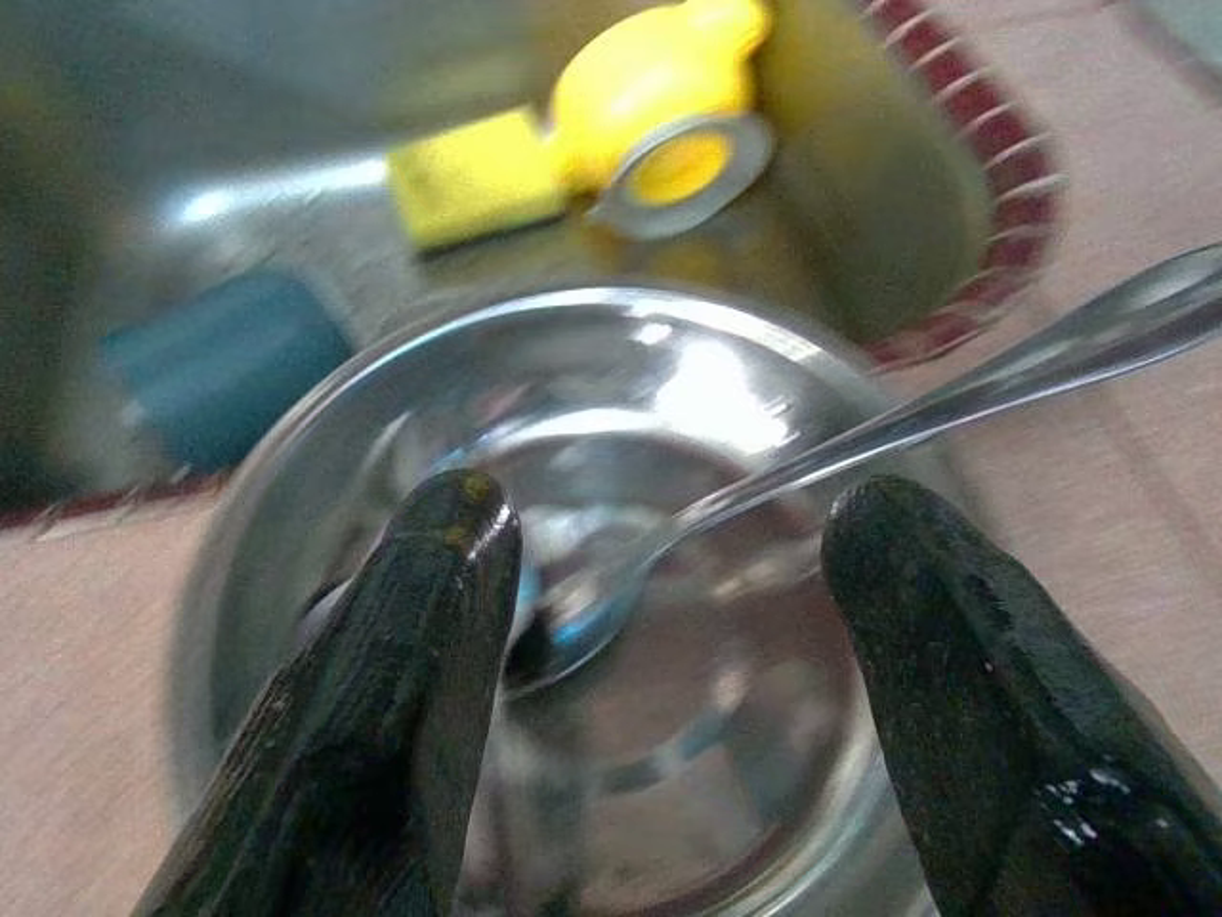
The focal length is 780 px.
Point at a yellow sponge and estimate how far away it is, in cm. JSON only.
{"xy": [478, 180], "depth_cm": 41.7}
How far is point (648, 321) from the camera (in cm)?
16.8
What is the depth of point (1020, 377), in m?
0.14
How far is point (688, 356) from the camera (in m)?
0.17
